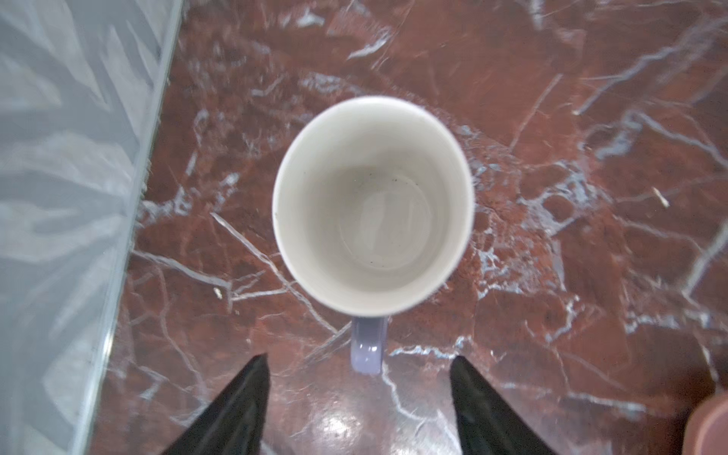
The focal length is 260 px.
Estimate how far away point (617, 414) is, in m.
0.160
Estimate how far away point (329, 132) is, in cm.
12.1
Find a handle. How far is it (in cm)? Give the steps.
Location: (370, 327)
Endpoints: (351, 344), (384, 346)
Span in the image = √((384 − 351)² + (346 − 344)²) = 33 px
Real span ≈ 1.5 cm
Distance from the camera = focal length × real span / span in the image = 260 × 1.5 / 33 = 11.8 cm
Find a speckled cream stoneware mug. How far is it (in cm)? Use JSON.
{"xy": [372, 192], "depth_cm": 19.7}
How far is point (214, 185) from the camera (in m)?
0.222
